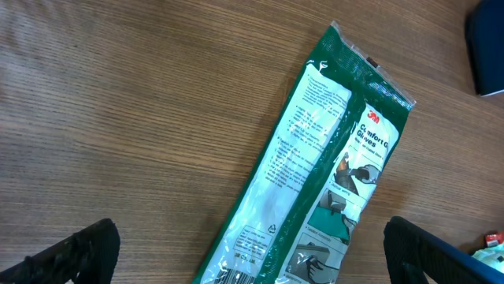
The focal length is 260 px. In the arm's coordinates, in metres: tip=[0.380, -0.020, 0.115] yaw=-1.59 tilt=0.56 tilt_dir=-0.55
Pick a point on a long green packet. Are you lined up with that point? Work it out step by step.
Long green packet: pixel (282, 241)
Spot straight below the gripper: (205, 183)
Error right in the picture ≈ 0.067 m
Error up in the picture ≈ -0.053 m
Picture right, in the arm's axes = (cos(yaw), sin(yaw)) = (cos(-1.59), sin(-1.59)) = (-0.019, -1.000)
Picture up, in the arm's axes = (-sin(yaw), cos(yaw)) = (1.000, -0.019)
Move = error right * picture right + error up * picture up = 0.067 * (-0.019, -1.000) + (-0.053) * (1.000, -0.019) = (-0.054, -0.066) m
Goal = tip + move = (0.380, -0.020) + (-0.054, -0.066) = (0.326, -0.086) m
Distance to move = sqrt((-0.054)^2 + (-0.066)^2) = 0.085 m
Lined up (within 0.02 m)? 0.085 >= 0.02, so no
